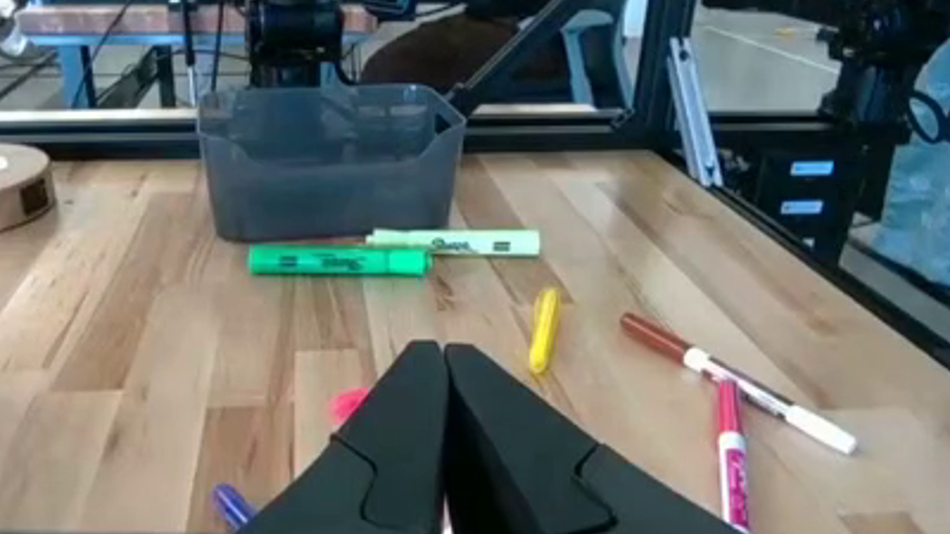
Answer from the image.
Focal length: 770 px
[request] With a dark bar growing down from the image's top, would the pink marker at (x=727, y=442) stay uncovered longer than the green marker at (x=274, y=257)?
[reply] Yes
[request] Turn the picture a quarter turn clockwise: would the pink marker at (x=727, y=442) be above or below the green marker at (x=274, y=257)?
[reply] Below
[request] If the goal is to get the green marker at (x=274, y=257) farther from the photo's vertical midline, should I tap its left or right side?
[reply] Right
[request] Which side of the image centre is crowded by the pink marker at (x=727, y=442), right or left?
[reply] Right
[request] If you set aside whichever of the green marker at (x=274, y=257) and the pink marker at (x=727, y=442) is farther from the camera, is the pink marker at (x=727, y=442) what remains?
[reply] Yes
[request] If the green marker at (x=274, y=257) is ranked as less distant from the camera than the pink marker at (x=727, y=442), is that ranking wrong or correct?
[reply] Wrong
